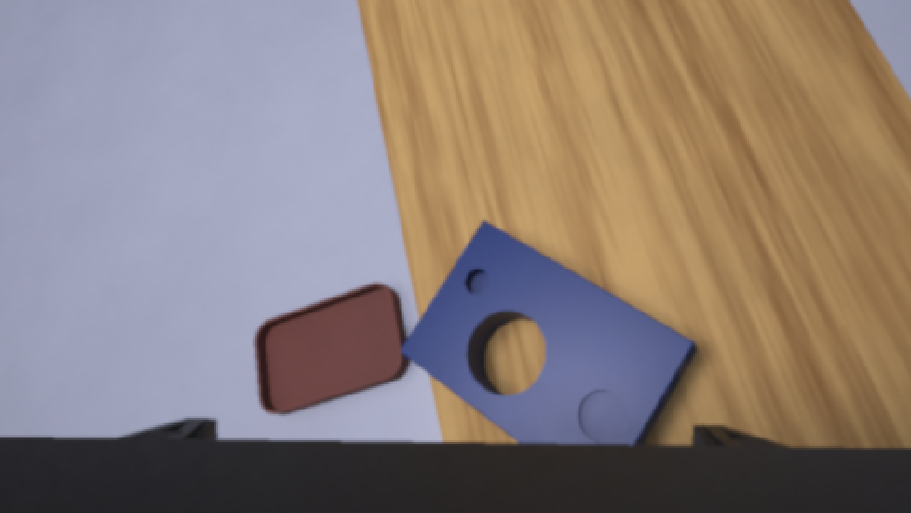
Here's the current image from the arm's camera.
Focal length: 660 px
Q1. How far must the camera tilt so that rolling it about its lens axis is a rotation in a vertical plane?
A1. ~63°.

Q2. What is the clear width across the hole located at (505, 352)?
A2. ~0.036 m.

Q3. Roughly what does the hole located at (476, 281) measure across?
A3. ~0.012 m.

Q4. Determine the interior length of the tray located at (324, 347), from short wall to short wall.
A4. ~0.080 m.

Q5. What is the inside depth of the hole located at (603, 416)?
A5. ~0.003 m.

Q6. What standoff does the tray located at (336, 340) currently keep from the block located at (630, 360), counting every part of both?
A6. ~0.006 m.

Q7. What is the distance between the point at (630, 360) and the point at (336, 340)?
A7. ~0.156 m.

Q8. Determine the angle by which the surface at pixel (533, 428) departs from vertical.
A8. ~90°.

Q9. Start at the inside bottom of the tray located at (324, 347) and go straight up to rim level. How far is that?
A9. ~0.008 m.

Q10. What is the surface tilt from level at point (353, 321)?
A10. ~0°.

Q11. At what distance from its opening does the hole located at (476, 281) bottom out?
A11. ~0.008 m.

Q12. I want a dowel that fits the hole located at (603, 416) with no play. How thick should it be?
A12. ~0.020 m.

